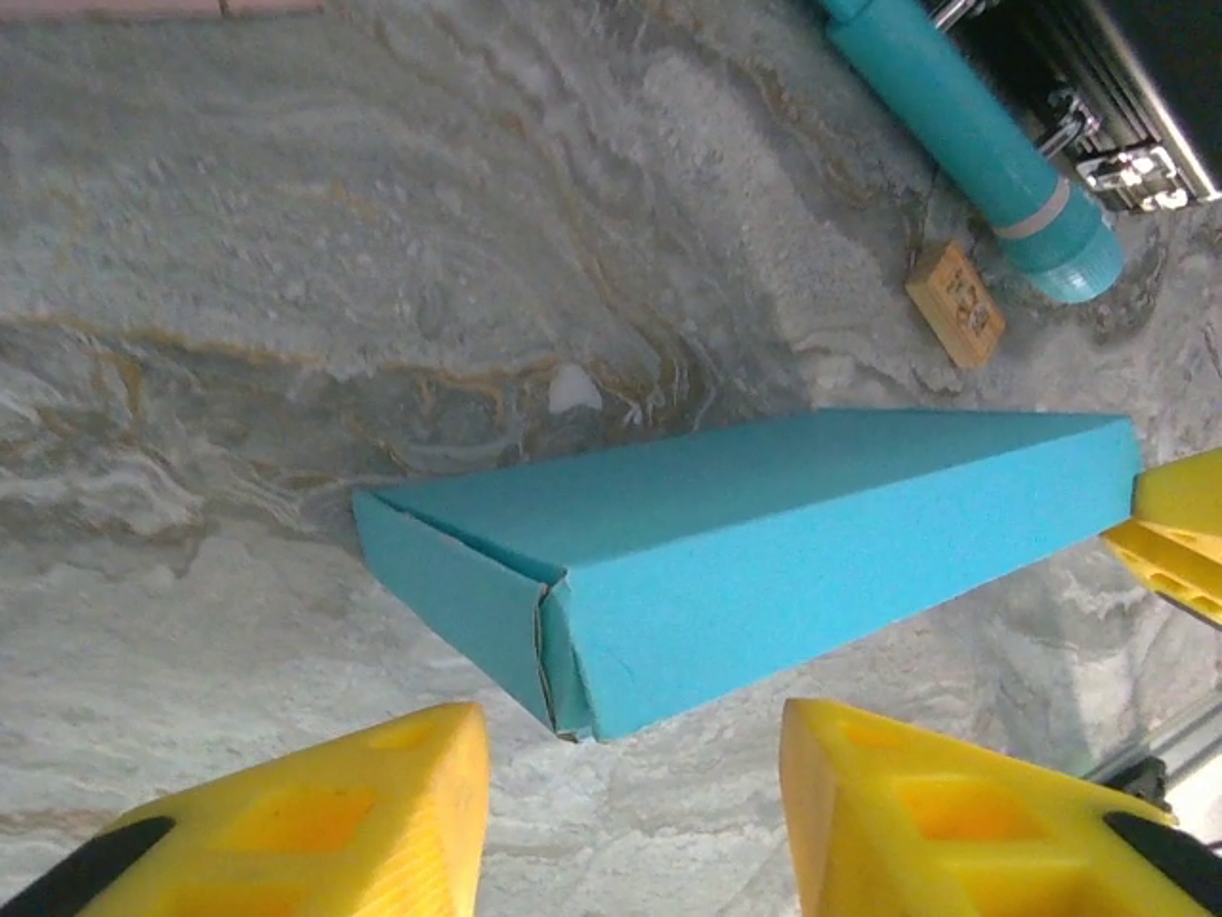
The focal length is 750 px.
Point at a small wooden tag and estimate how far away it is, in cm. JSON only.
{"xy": [955, 302], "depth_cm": 35.5}
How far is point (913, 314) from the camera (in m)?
0.362
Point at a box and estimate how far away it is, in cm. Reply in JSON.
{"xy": [764, 554], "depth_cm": 14.3}
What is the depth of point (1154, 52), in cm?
33.9
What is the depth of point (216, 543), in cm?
21.3
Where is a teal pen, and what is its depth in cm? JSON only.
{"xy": [965, 134], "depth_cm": 32.8}
